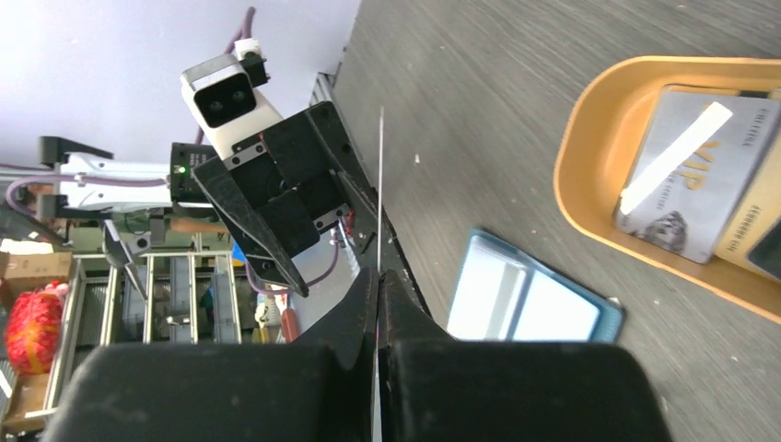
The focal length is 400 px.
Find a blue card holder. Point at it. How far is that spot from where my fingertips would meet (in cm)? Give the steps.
Where the fingertips would meet: pixel (377, 274), depth ≈ 14.9 cm
Blue card holder: pixel (518, 303), depth ≈ 32.3 cm
Ahead = object depth − fingertip depth = 32.3 − 14.9 = 17.4 cm
Right of the fingertips ≈ 11.1 cm
Down from the fingertips ≈ 4.5 cm
Total distance = √(ahead² + right² + down²) = √(17.4² + 11.1² + 4.5²) = 21.1 cm
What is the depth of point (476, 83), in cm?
39.1
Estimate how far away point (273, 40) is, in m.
0.724
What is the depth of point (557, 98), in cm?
30.7
